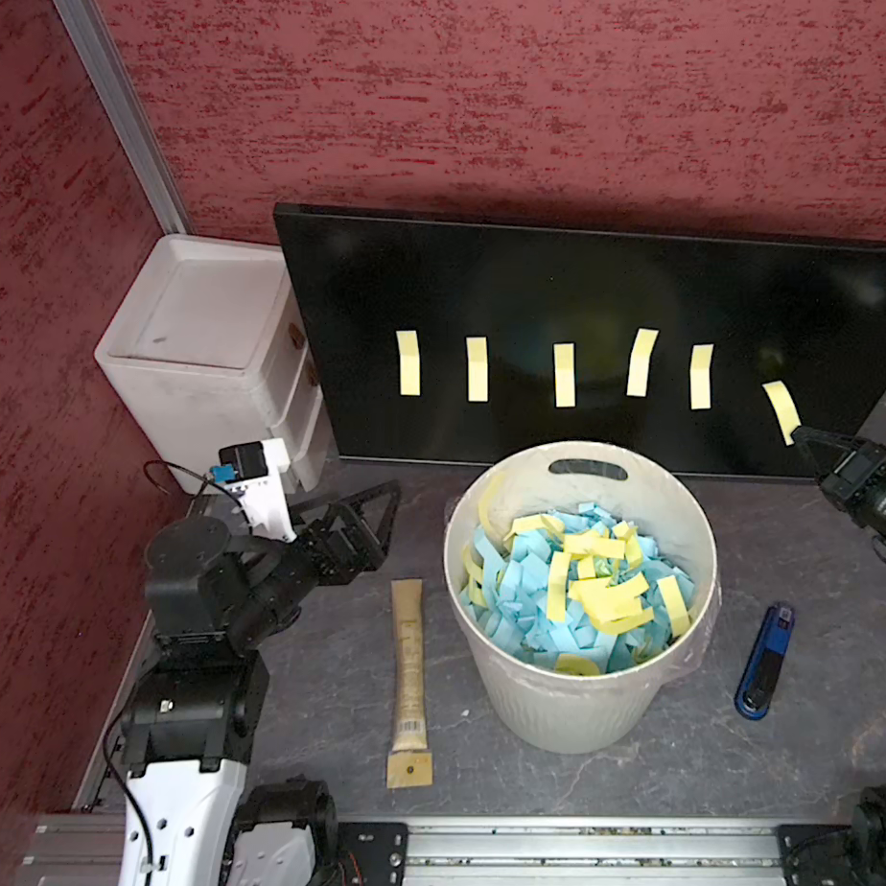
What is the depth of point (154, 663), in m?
0.51
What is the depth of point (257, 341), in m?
0.92
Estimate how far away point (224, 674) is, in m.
0.50
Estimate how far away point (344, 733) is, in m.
0.84
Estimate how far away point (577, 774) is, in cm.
81.6
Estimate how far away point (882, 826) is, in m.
0.67
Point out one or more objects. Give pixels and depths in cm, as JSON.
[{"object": "beige plastic waste bin", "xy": [554, 711], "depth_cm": 68.7}]
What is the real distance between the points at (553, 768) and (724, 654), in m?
0.27
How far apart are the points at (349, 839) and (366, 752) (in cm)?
9.2
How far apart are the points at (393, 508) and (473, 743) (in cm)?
36.5
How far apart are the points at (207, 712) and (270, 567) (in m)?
0.12
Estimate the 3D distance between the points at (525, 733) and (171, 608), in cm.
48.7
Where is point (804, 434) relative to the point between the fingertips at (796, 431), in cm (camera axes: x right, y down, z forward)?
0.5, 0.3, -0.9
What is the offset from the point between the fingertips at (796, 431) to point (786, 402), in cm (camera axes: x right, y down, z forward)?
-0.5, -3.1, 1.4
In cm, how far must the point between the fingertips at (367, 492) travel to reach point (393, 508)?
5.8
